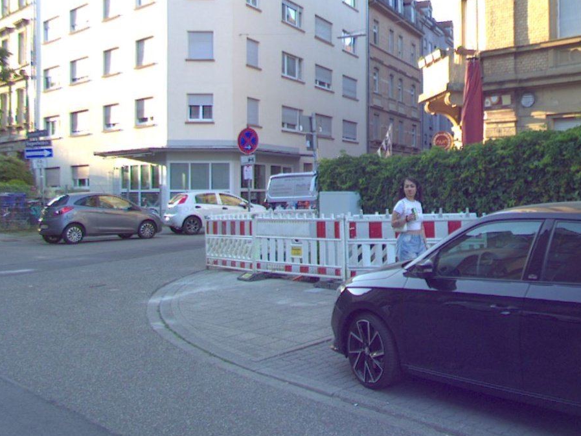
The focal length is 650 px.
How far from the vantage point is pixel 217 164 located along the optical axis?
3004 centimetres

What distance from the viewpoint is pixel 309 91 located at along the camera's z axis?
36.2m

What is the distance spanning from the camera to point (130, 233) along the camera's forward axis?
2124 centimetres

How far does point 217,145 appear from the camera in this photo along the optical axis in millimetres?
29926

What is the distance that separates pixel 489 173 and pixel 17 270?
30.5 ft

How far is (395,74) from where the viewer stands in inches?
1904

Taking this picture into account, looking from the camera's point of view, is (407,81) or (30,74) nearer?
(30,74)

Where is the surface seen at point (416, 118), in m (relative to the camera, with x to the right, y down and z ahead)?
(10.49, -8.01, 52.44)

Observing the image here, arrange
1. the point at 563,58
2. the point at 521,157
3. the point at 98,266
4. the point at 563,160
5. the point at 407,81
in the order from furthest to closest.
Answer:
the point at 407,81, the point at 563,58, the point at 98,266, the point at 521,157, the point at 563,160

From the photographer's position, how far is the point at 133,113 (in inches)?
1278

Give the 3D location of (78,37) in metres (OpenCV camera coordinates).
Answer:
(-11.41, -9.65, 37.01)

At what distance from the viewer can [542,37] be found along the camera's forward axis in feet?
51.7

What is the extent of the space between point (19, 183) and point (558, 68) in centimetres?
3189

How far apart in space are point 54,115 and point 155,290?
31497mm

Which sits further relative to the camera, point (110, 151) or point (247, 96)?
point (110, 151)

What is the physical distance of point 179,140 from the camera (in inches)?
1186

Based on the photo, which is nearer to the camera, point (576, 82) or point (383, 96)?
point (576, 82)

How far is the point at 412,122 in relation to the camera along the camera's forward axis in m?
51.7

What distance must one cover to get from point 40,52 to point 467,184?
36981 mm

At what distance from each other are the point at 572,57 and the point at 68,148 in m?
29.6

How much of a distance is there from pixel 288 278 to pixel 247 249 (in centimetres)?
108

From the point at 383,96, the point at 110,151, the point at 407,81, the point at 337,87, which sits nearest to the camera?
the point at 110,151

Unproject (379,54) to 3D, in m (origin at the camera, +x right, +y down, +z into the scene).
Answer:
(6.37, -11.40, 45.38)
